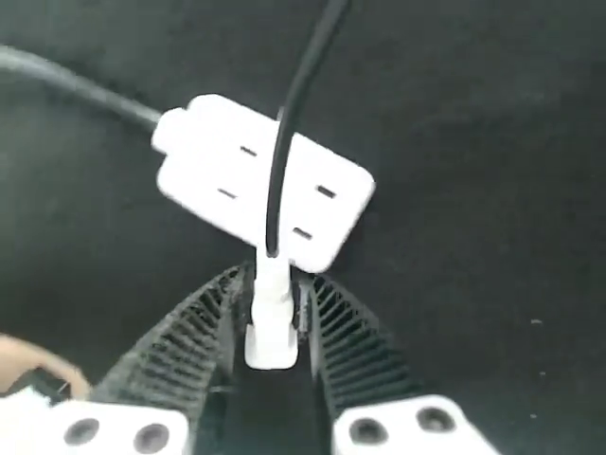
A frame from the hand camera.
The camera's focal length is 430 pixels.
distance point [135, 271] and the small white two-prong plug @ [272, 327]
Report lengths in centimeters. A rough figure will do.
~5 centimeters

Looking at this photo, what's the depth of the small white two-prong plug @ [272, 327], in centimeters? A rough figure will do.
~12 centimeters

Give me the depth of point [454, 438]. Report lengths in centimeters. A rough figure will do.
~8 centimeters

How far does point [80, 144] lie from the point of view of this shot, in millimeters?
~128 millimeters

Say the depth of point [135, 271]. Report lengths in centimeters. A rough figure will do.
~14 centimeters

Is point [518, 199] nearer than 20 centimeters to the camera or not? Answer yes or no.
Yes

